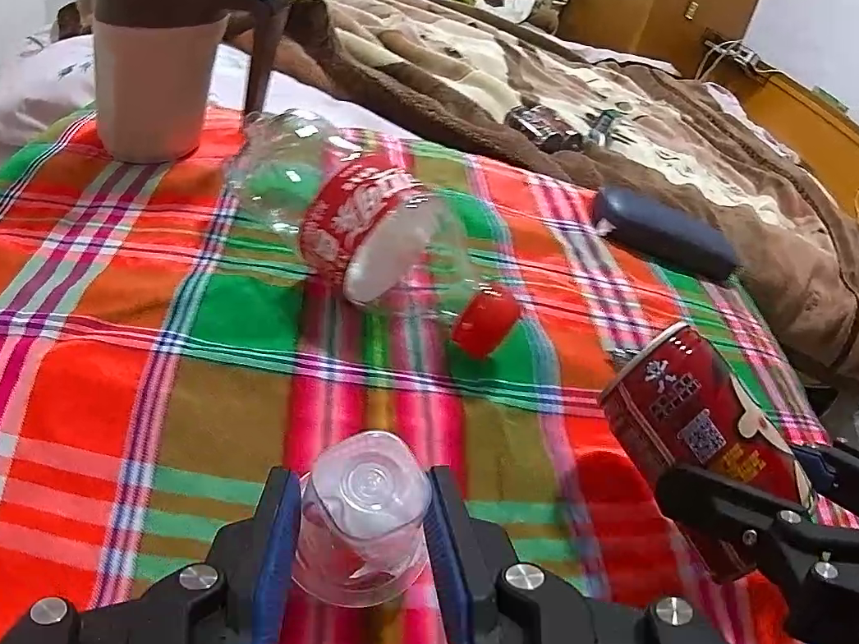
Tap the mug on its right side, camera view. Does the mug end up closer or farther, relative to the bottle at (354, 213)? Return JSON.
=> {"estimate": "farther"}
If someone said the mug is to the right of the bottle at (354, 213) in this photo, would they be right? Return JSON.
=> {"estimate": "no"}
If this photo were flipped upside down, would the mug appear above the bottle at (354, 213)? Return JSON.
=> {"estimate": "no"}
